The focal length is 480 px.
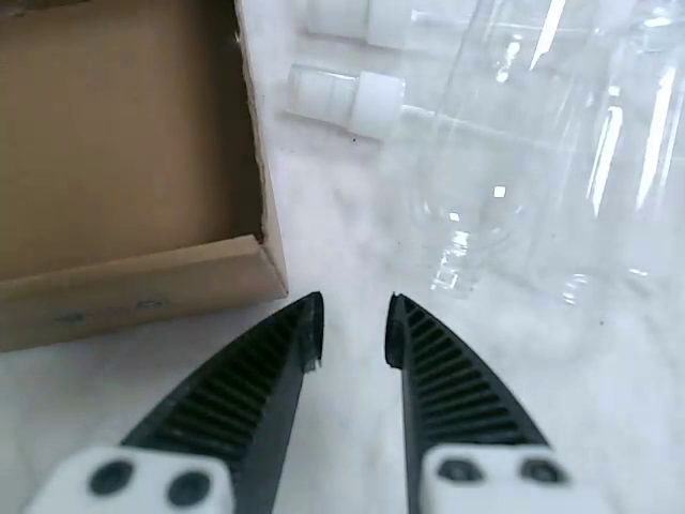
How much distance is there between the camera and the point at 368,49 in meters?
0.204

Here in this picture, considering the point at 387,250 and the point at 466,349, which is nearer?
the point at 466,349

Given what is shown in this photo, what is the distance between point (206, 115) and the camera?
0.191 m

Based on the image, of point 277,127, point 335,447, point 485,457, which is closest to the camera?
point 485,457

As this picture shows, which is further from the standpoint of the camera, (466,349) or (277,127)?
(277,127)

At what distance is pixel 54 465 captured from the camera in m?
0.152

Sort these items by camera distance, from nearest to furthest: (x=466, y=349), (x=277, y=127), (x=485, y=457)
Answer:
(x=485, y=457), (x=466, y=349), (x=277, y=127)

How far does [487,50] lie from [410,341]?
14.4cm

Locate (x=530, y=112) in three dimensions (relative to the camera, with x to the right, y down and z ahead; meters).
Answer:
(0.071, -0.058, 0.194)

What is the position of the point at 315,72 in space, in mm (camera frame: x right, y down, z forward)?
(-14, -70, 183)

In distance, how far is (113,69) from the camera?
0.649ft

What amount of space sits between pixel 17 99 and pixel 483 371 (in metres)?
0.206

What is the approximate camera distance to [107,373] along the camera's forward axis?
161mm

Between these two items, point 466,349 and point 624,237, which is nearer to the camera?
point 466,349

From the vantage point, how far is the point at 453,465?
0.077 meters

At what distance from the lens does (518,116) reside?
0.635 ft

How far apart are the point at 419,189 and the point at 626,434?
10.7cm

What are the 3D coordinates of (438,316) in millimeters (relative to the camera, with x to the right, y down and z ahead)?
(30, 21, 167)

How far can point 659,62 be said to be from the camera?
0.664 feet

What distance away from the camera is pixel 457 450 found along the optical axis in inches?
3.12

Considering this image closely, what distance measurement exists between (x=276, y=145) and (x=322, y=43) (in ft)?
0.171

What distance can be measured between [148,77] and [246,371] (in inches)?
5.86

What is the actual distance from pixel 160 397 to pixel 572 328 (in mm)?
140
